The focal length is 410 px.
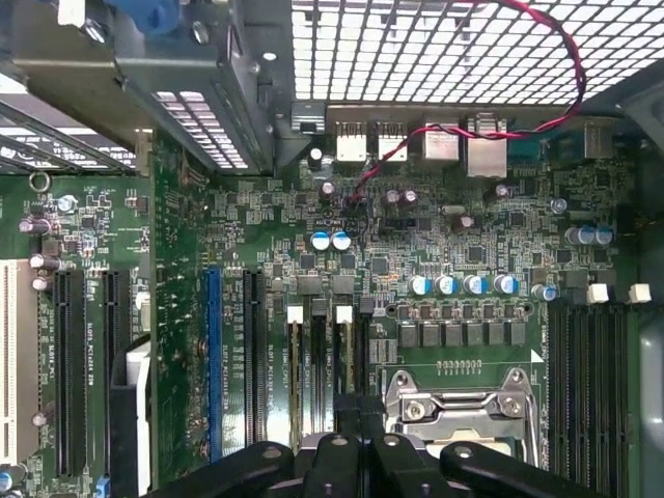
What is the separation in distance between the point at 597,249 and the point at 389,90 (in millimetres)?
134

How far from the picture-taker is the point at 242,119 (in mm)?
117

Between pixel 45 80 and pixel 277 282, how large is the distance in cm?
12.0

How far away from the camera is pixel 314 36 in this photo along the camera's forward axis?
0.354 feet

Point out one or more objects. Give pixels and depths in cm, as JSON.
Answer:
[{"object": "socket", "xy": [466, 416], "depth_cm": 18.9}]

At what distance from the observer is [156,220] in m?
0.119

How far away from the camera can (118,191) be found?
0.186m

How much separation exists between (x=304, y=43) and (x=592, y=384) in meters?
0.199

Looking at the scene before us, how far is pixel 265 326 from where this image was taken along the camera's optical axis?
0.184m

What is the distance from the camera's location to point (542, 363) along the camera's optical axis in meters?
0.197

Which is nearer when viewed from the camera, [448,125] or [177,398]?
[177,398]

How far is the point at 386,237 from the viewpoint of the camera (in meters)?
0.193

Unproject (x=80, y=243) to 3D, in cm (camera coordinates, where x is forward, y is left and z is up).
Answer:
(18.5, 11.3, 0.5)

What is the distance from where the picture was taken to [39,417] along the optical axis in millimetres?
171

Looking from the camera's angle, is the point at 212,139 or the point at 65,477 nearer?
the point at 212,139

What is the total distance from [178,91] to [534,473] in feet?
0.387

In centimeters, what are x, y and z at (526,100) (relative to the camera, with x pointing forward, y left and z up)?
(15.5, -7.5, 5.9)

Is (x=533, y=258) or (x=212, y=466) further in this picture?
(x=533, y=258)
